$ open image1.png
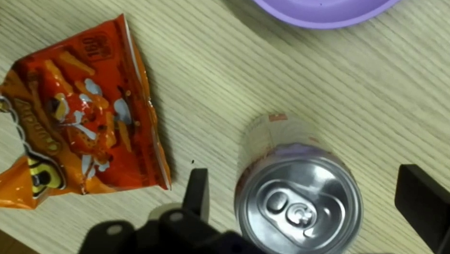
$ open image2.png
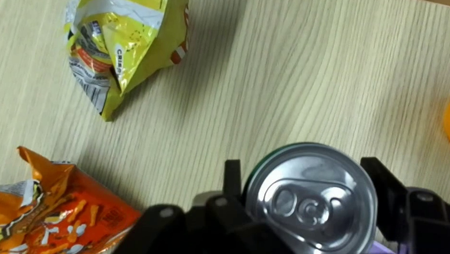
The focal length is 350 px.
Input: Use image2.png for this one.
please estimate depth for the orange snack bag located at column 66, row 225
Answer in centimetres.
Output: Around 27.6 cm.
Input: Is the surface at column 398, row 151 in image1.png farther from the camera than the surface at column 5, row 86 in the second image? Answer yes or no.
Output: No.
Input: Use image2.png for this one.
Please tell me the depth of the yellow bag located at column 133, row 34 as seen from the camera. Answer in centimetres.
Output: Around 25.6 cm.
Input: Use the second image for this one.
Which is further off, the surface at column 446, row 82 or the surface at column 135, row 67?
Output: The surface at column 446, row 82.
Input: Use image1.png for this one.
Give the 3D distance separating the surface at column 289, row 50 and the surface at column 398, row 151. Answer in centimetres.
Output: Around 10.6 cm.
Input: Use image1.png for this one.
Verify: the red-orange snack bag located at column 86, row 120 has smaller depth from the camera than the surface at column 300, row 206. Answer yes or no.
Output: No.
